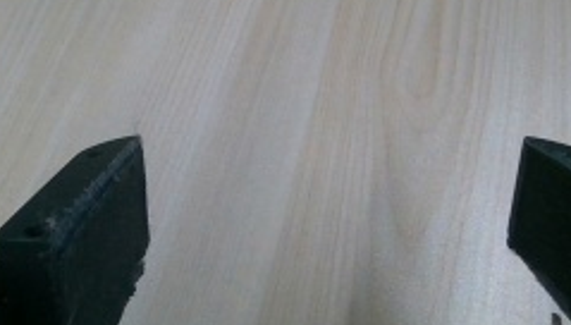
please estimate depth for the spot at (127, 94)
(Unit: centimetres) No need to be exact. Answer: ~18 cm.
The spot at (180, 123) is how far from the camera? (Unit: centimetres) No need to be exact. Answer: ~17 cm.
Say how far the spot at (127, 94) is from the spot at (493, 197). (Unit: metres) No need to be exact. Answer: ~0.12 m.
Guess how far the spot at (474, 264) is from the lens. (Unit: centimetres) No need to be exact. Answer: ~15 cm.
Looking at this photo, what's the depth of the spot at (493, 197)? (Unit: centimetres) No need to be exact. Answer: ~16 cm.
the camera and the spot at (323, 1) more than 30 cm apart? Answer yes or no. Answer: No.
